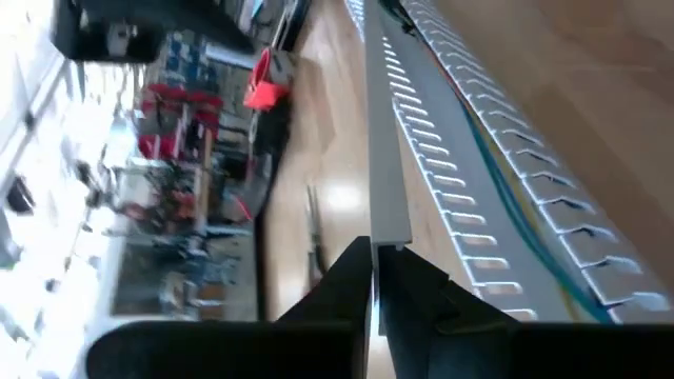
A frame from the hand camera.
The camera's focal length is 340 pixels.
- If I'm looking through this camera, how far away is pixel (63, 261)?
A: 5.20 metres B: 8.87 metres C: 3.05 metres D: 1.79 metres
- C
- For this image, is pixel (284, 273) less than 1 metre away from the camera?
A: Yes B: No
- A
- What's the distance between pixel (655, 98) and pixel (63, 261)?
A: 3.97 metres B: 7.49 metres
- A
- How far off is pixel (215, 245) from pixel (35, 312)?
A: 1.66 metres B: 0.48 metres C: 0.89 metres
- A
- how far behind pixel (655, 98), depth-wise, is pixel (35, 312)?
A: 0.71 metres B: 1.40 metres C: 2.76 metres
- C
